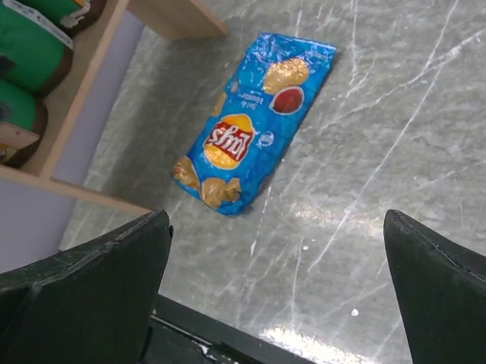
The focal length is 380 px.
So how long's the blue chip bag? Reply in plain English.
I'd say 12.0 in.
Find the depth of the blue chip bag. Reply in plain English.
About 24.0 in from the camera.
